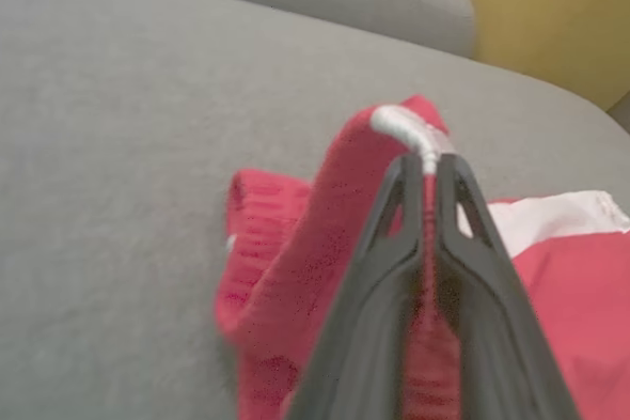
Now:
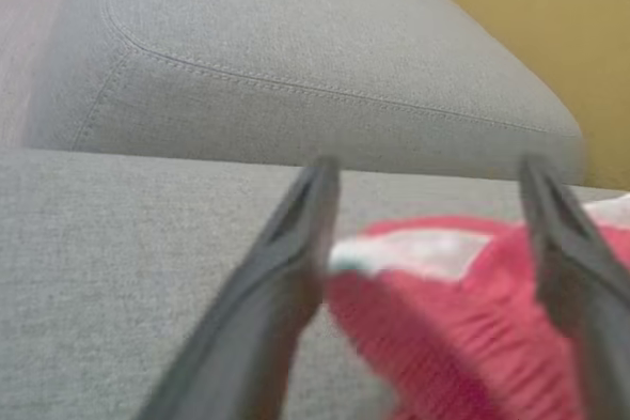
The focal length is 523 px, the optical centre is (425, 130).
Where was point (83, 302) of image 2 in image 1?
[51, 40]
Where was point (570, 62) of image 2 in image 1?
out of view
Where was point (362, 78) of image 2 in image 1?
out of view
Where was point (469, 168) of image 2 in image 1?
[366, 27]
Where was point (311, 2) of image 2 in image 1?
out of view
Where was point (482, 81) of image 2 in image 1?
out of view
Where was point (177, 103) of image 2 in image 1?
out of view
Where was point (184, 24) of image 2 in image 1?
out of view
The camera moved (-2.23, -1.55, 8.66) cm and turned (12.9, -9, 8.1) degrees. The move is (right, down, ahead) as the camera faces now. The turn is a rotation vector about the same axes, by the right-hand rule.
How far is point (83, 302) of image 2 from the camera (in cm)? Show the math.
Match in image 1: (51, 40)
Lens distortion: too large to triangulate
Depth ≈ 14.0 cm
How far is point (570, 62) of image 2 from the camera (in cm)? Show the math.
Match in image 1: out of view, so can't triangulate
Depth ≈ 74.9 cm
